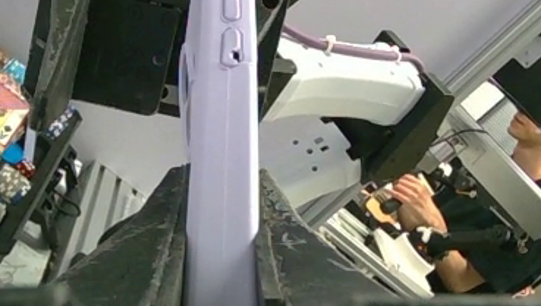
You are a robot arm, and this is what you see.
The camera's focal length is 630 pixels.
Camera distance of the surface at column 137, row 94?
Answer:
0.283 m
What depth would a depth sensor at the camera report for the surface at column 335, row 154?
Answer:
0.606 m
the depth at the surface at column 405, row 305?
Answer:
0.035 m
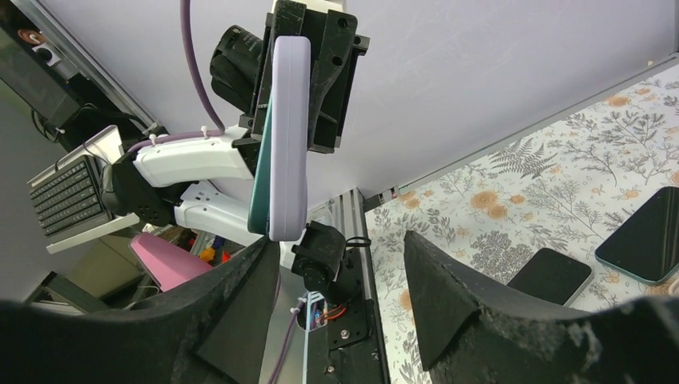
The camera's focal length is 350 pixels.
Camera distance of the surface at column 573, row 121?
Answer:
0.638 m
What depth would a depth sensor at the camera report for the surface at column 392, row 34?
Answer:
0.657 m
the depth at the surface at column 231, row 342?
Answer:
0.085 m
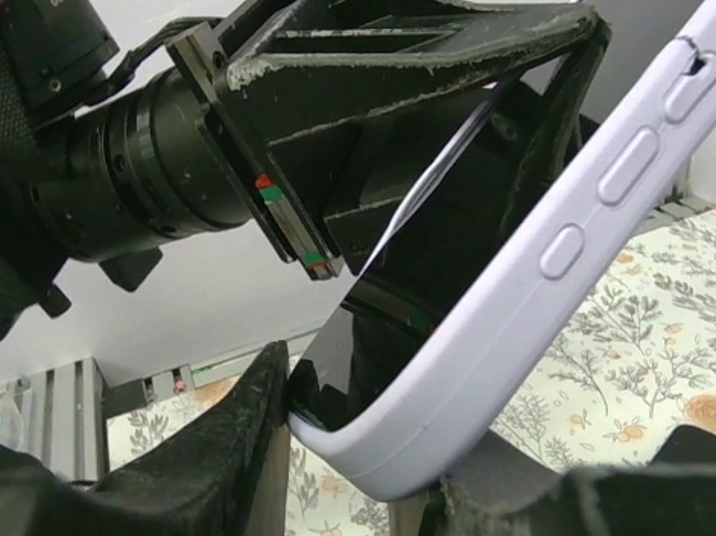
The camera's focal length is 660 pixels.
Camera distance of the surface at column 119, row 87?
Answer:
0.229 m
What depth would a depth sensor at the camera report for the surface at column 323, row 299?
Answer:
0.759 m
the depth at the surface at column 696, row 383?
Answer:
0.542 m
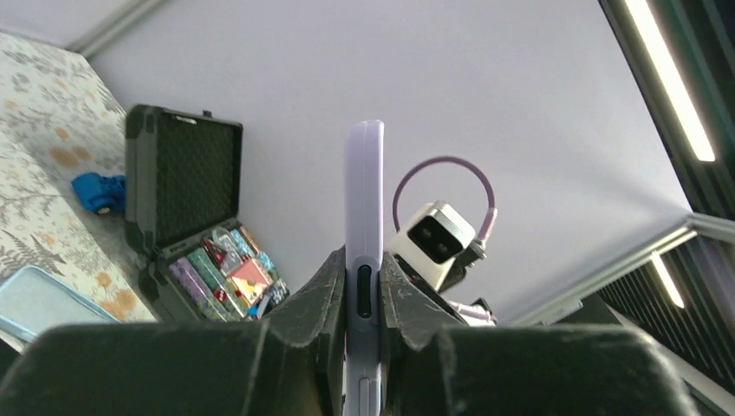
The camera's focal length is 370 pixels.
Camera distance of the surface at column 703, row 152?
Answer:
2.337 m
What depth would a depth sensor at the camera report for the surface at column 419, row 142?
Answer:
0.821 m
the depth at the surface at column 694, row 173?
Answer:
2.484 m
